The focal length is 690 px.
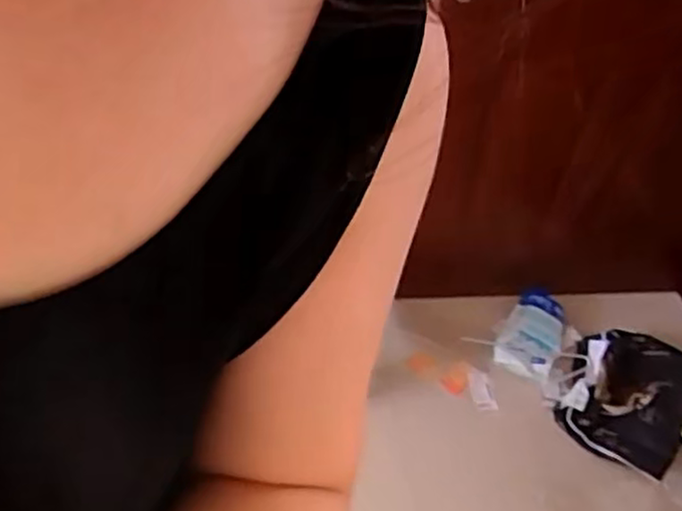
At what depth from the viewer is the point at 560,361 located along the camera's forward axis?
1703mm

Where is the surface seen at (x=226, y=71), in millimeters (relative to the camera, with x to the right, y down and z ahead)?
(-34, -55, 205)

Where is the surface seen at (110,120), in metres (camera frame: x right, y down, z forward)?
(-0.063, -0.037, 0.186)

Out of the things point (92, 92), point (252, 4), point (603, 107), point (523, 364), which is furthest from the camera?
point (523, 364)

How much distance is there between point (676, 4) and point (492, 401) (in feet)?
3.02

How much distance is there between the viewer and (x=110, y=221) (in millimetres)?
199

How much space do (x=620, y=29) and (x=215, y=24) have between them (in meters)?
1.48

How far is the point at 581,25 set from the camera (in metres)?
1.53

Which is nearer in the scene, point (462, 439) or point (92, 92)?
point (92, 92)

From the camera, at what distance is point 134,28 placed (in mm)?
181

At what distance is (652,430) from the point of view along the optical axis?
5.144 ft

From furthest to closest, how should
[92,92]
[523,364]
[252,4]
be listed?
1. [523,364]
2. [252,4]
3. [92,92]

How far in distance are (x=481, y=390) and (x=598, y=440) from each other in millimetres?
271

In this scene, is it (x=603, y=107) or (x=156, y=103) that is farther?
(x=603, y=107)

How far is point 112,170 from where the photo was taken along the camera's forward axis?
0.19 m

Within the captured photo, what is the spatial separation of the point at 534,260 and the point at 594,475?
28.38 inches

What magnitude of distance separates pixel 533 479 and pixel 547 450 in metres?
0.08

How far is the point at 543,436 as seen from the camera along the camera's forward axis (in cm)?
159.1

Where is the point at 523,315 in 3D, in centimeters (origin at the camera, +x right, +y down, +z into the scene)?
(45.0, 14.9, 173.6)

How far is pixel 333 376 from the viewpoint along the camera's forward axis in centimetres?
32.5

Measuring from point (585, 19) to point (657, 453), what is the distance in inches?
37.51

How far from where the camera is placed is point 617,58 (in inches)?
58.17

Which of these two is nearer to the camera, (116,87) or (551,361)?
(116,87)
